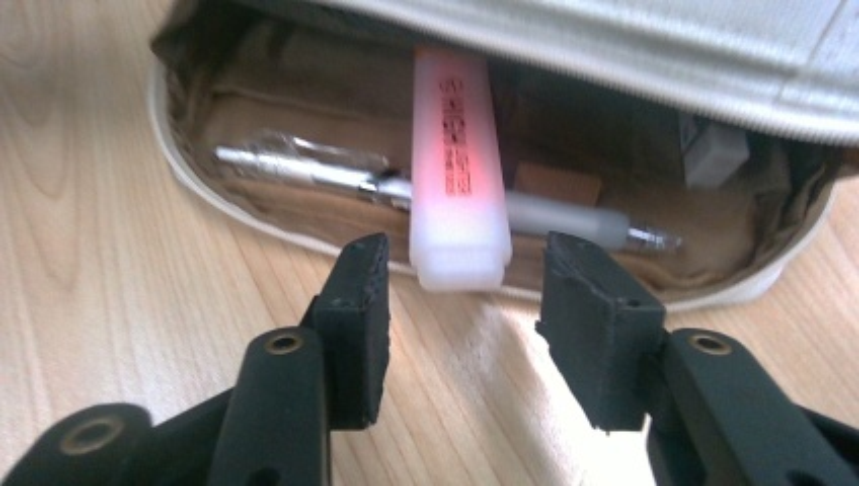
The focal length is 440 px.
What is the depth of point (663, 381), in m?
0.068
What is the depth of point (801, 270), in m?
0.140
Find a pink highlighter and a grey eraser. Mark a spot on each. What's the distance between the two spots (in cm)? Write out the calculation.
Pink highlighter: pixel (458, 169), depth ~ 12.2 cm
Grey eraser: pixel (714, 150), depth ~ 12.9 cm
Gap across the image ~ 7.6 cm
Depth gap = 12.9 - 12.2 = 0.7 cm
Total distance = sqrt(gap across the image**2 + depth gap**2) = sqrt(7.6**2 + 0.7**2) = 7.6 cm
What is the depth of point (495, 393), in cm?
12.7
